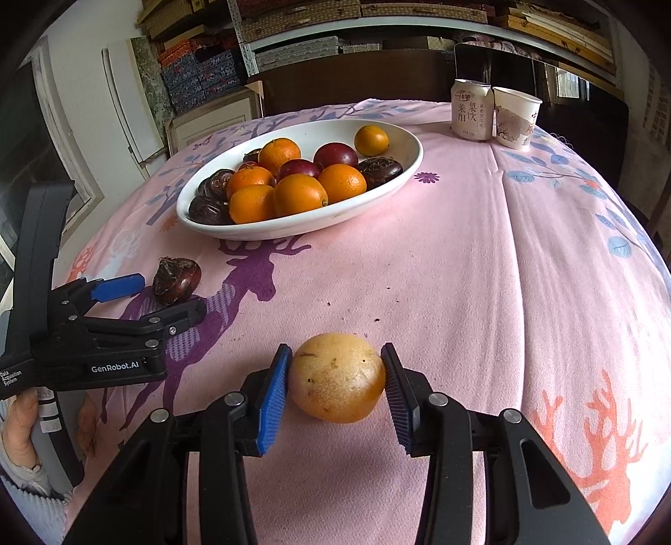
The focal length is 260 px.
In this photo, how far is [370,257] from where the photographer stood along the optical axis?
0.174 metres

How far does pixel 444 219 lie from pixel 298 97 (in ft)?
3.710

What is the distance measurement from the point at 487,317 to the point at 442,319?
2.7 cm

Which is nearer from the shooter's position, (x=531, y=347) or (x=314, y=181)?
(x=531, y=347)

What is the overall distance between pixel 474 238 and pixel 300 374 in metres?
0.152

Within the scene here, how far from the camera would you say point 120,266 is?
0.780 ft

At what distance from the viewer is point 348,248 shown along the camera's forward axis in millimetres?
182

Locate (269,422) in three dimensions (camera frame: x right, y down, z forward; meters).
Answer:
(-0.022, 0.044, 0.073)

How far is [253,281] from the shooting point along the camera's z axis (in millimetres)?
178

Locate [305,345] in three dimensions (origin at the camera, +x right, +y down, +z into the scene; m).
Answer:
(-0.014, 0.026, 0.108)

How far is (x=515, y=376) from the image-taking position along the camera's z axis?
4.03 inches

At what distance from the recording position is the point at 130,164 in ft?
3.079

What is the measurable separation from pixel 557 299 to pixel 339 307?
0.472ft

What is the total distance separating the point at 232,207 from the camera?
174 millimetres

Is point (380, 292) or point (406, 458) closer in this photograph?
point (406, 458)

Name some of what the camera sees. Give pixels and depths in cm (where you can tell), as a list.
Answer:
- paper cup (518, 120): 22.3 cm
- white door (124, 104)
- round table (523, 273): 14.0 cm
- can (469, 111): 25.9 cm
- yellow fruit (336, 377): 9.5 cm
- white bowl (412, 151)

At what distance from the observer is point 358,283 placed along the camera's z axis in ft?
0.530

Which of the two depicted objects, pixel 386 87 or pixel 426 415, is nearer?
pixel 426 415
